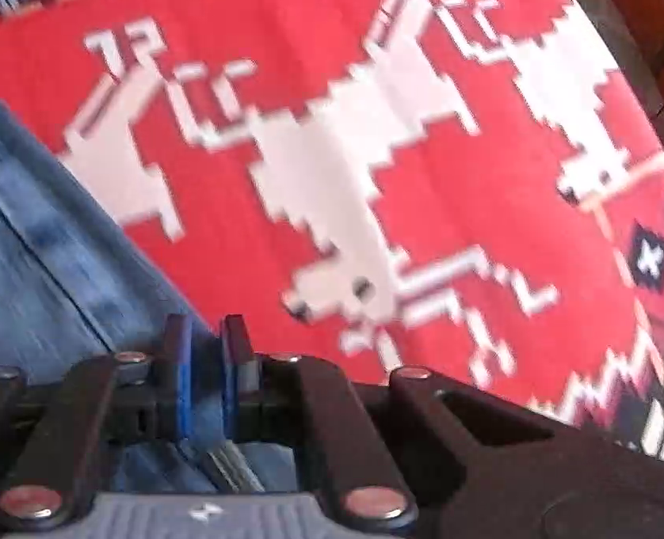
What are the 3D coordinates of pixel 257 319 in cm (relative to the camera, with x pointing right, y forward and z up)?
(-2.3, 18.1, -1.5)

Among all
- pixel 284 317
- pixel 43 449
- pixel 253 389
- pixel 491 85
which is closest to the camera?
pixel 43 449

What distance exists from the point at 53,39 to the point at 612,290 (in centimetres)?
23.0

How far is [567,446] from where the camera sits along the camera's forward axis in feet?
0.236

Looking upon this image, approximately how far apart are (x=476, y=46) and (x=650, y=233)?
10.5 cm

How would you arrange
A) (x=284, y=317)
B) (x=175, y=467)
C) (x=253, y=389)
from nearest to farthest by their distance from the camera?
(x=253, y=389) < (x=175, y=467) < (x=284, y=317)

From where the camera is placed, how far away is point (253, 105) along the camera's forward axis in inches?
7.70

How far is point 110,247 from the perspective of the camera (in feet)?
0.554

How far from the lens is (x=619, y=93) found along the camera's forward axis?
0.759 feet

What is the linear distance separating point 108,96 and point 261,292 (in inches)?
3.38

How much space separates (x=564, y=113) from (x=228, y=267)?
0.148 m

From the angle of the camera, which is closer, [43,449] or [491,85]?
[43,449]

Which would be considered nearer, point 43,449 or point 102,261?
point 43,449

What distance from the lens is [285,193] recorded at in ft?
0.626

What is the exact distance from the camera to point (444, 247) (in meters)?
0.199

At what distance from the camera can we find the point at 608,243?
21.4 cm

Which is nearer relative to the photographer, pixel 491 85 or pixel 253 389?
pixel 253 389

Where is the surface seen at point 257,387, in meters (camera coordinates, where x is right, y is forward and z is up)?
(-0.012, 0.102, -0.021)

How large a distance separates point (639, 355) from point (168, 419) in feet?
0.613

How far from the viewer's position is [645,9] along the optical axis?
0.849 metres

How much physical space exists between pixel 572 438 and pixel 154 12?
0.196 metres

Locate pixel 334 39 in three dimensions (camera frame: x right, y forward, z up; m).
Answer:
(0.003, 0.208, 0.085)

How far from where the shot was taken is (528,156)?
0.703ft
